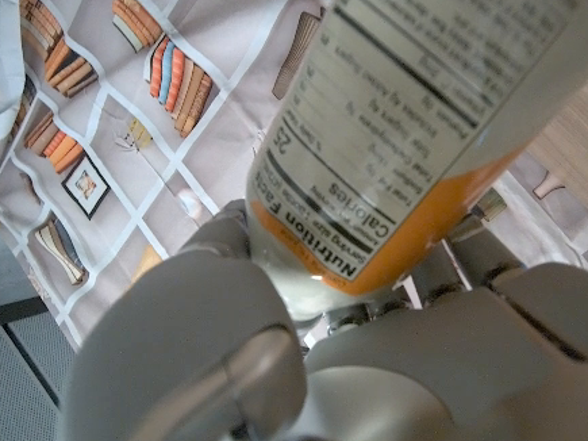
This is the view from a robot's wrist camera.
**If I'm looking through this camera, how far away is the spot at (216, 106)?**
Around 21.6 in.

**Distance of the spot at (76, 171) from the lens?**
Around 28.3 in.

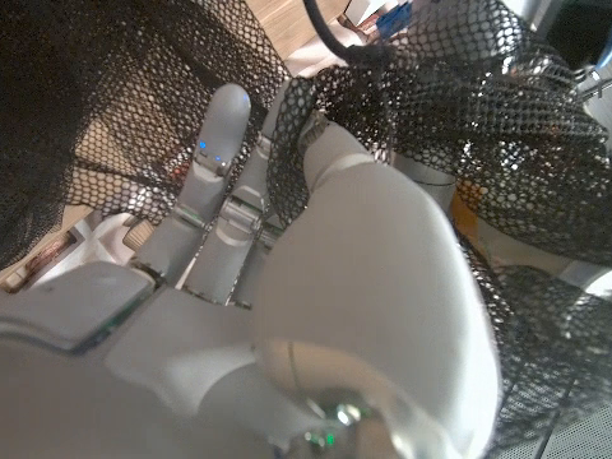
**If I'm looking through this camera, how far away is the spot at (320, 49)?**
Around 27.6 in.

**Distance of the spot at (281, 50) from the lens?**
Around 23.8 in.

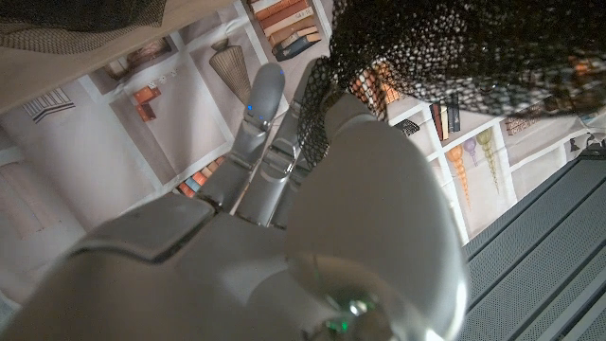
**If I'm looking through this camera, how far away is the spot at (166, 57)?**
Around 17.5 in.

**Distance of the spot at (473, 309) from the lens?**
Around 44.4 in.

